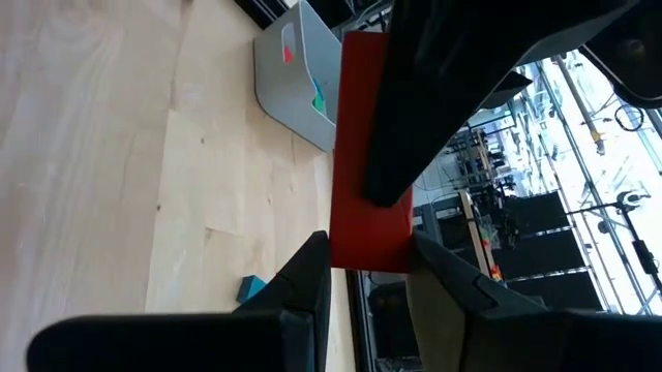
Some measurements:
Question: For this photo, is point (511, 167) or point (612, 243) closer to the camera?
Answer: Point (612, 243)

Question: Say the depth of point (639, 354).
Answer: 3.7 cm

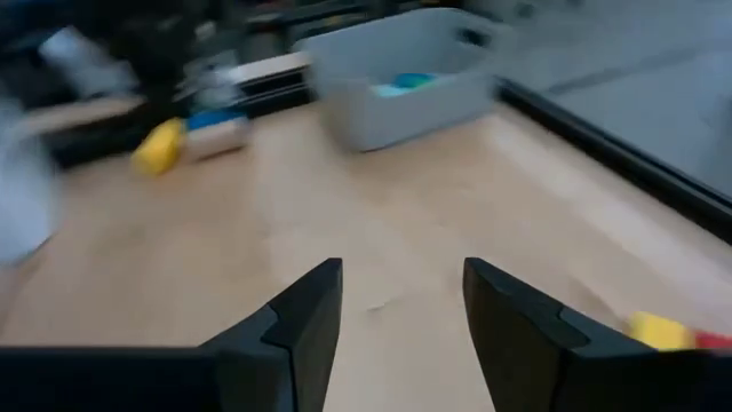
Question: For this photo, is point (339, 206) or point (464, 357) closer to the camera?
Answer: Point (464, 357)

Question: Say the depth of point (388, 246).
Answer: 28.6 cm

